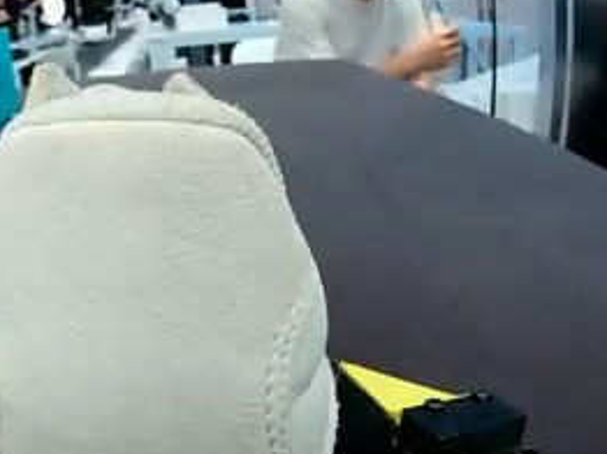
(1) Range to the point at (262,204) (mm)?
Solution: 59 millimetres
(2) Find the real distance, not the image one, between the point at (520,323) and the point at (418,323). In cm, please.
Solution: 5.2 centimetres
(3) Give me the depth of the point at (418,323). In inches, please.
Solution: 8.6 inches
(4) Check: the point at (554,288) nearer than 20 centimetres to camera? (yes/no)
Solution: No
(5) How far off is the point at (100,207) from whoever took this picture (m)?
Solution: 0.051 metres
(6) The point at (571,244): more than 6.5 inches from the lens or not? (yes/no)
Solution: Yes
